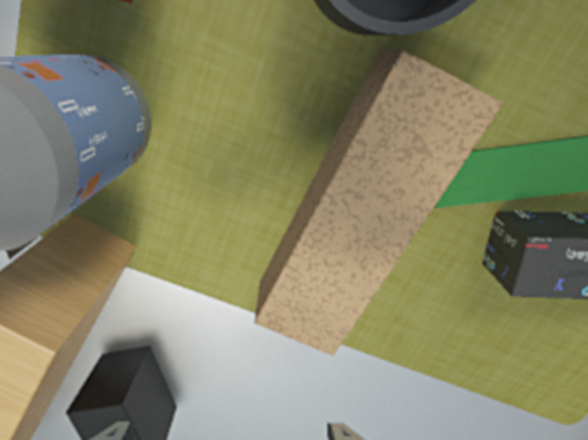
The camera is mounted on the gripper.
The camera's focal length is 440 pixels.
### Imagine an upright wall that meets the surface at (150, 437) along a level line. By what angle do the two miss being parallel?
1 deg.

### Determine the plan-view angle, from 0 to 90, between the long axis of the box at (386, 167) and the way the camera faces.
27 deg.

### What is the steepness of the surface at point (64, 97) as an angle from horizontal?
90 deg.

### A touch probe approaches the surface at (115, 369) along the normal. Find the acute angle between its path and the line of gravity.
90 deg.

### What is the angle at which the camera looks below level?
70 deg.

